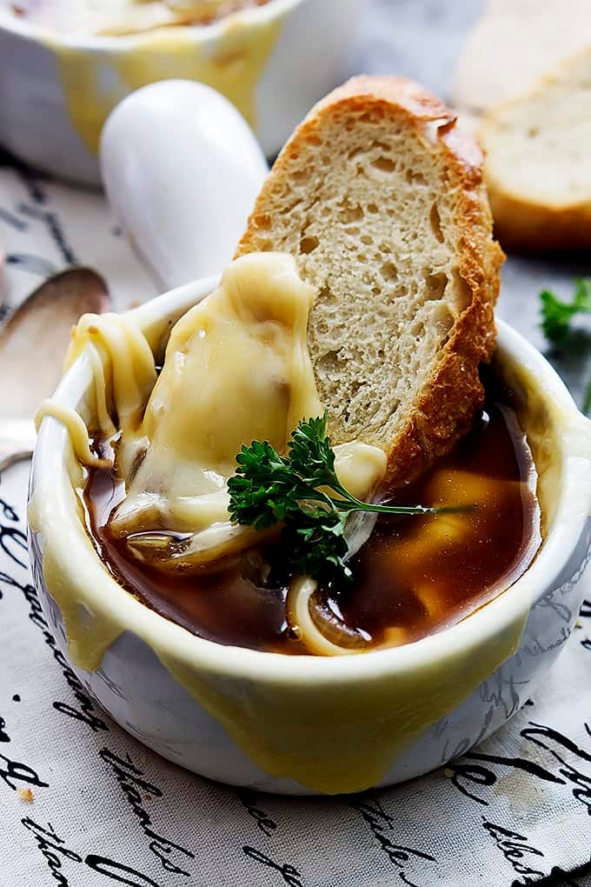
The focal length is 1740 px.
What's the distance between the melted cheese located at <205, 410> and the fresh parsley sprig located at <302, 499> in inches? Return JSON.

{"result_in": 1.1}

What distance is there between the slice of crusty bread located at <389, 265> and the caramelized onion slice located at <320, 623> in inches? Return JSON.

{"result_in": 3.7}

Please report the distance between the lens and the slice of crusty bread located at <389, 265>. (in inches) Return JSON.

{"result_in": 15.7}

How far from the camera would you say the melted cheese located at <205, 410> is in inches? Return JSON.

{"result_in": 14.6}

